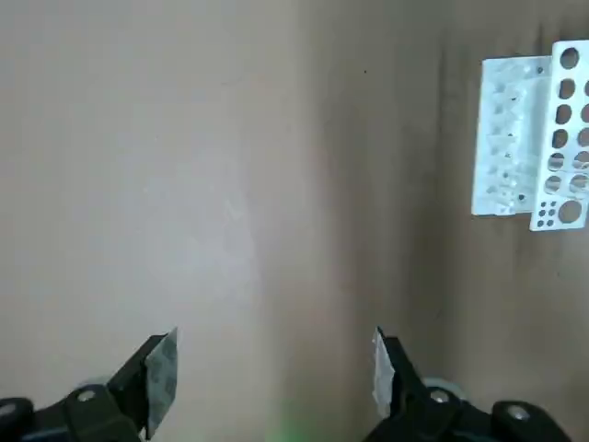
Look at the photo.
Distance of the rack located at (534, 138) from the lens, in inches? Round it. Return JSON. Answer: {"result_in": 19}
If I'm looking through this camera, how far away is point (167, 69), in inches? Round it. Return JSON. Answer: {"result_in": 19}
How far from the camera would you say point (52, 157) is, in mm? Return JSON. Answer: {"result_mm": 497}
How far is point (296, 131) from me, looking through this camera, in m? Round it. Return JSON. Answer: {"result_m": 0.50}
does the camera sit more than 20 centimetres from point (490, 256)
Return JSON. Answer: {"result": true}
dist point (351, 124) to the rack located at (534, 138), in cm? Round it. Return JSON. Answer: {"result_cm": 25}
